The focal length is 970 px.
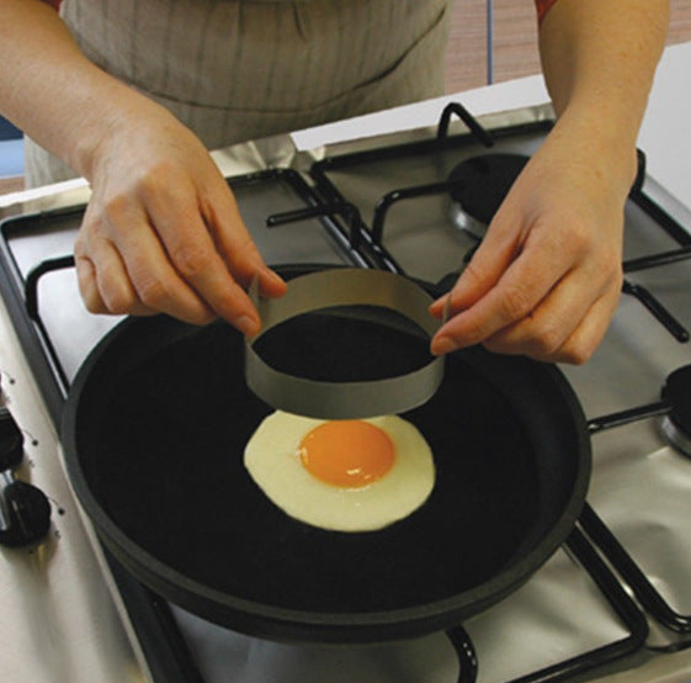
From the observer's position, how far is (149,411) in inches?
26.9

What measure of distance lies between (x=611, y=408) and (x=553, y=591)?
7.5 inches

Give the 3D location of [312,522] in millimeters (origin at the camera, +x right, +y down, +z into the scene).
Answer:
(-22, 118, 633)

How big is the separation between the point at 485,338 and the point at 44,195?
51cm

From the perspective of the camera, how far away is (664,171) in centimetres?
108

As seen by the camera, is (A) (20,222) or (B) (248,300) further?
(A) (20,222)

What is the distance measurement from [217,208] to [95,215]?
0.08 m

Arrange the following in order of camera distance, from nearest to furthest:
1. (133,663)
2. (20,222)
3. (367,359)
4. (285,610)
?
(285,610) → (133,663) → (367,359) → (20,222)

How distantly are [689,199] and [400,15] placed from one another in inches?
14.8

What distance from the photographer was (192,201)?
637 millimetres

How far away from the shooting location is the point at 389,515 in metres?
0.64

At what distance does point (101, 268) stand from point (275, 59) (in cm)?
47

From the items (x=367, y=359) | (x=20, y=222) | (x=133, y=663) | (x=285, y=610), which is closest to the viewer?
(x=285, y=610)

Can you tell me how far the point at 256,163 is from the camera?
3.30 ft

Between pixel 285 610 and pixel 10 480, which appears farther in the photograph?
pixel 10 480

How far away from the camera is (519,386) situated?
71 centimetres

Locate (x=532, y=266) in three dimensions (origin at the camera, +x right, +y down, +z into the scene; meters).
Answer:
(0.12, -0.05, 0.64)

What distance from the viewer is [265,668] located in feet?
1.91

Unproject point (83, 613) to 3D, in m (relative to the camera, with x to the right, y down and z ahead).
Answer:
(-0.16, 0.17, 0.60)

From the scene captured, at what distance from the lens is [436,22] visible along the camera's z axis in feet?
3.84

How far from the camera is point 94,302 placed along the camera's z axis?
65 cm

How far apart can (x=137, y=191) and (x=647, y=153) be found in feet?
2.23

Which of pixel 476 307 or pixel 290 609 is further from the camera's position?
pixel 476 307
